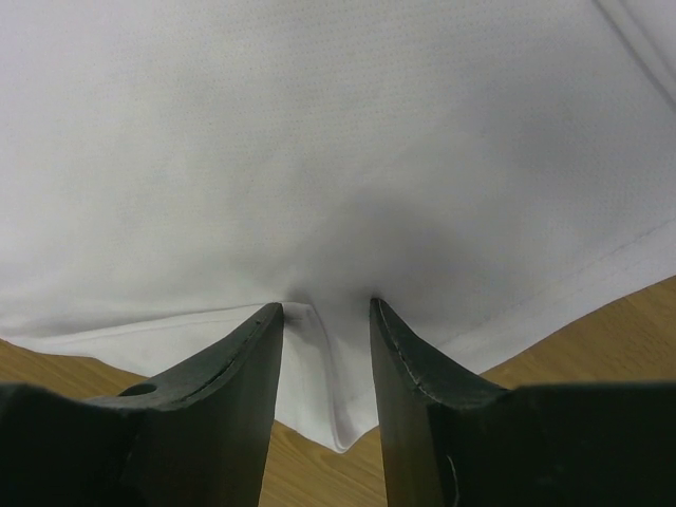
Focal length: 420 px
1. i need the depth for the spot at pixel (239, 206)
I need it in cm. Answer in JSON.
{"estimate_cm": 13.6}
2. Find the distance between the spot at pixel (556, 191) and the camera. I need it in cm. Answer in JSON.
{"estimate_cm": 11.5}
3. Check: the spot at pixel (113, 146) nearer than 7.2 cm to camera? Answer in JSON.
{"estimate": false}
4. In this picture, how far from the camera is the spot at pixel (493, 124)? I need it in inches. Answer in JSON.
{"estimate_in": 4.3}
